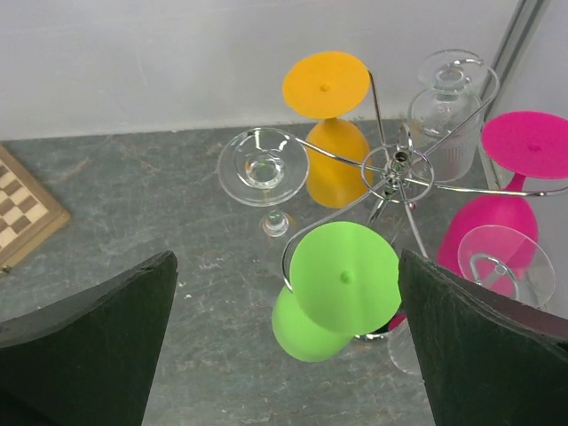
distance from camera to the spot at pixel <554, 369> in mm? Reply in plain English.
61 millimeters.
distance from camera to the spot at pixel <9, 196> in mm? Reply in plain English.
726 millimeters.
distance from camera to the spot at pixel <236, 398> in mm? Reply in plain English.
529 millimeters.
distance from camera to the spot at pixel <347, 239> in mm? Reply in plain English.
259 millimeters.
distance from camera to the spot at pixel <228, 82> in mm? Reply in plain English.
707 millimeters.
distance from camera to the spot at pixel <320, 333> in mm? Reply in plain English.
297 millimeters.
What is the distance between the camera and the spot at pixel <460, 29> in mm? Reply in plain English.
Approximately 609 millimeters.
